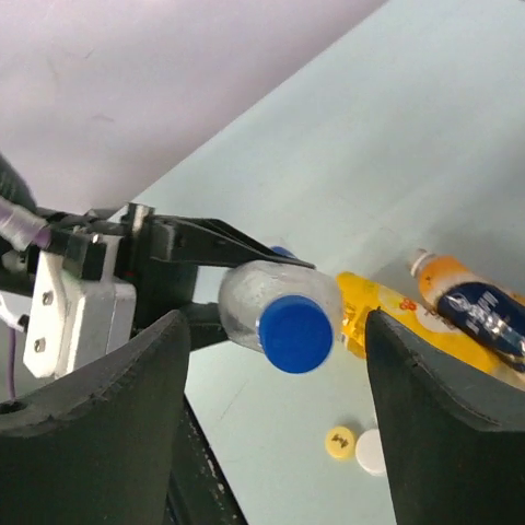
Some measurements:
Query: Range to the dark-blue label at (510,328)?
Result: 15.6in from the camera.
Query: The blue cap at (294,327) — how wide is it in reality?
Result: The blue cap at (294,327): about 1.1in.
Query: How far from the camera would you say the yellow bottle at (368,295) is?
Result: It's 18.1in away.
